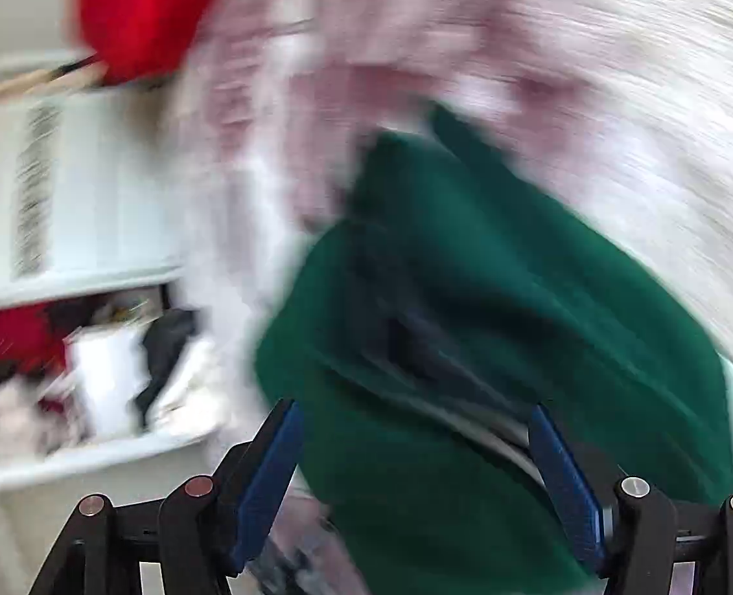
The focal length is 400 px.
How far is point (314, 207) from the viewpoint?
444mm

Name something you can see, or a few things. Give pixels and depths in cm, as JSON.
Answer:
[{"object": "dark green garment", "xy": [483, 353], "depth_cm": 22.4}]

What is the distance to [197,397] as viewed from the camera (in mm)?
927

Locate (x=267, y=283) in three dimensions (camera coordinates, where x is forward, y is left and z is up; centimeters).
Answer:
(57.1, 14.3, 2.1)

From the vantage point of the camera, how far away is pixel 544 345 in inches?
7.60

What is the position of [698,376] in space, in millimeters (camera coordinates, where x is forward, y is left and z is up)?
(134, -149, -35)

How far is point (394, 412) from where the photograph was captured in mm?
275

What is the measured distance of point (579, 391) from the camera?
17.7cm

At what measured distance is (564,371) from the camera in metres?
0.184

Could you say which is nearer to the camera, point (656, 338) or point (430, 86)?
point (656, 338)

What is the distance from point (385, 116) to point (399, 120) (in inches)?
0.81

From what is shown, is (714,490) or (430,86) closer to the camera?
(714,490)

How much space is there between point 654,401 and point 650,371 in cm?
1.4

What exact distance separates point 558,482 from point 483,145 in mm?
216

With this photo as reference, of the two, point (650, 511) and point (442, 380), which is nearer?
point (650, 511)

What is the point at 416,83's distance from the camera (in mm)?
291

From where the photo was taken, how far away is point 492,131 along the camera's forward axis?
234 millimetres

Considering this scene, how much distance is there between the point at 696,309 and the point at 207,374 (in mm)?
992
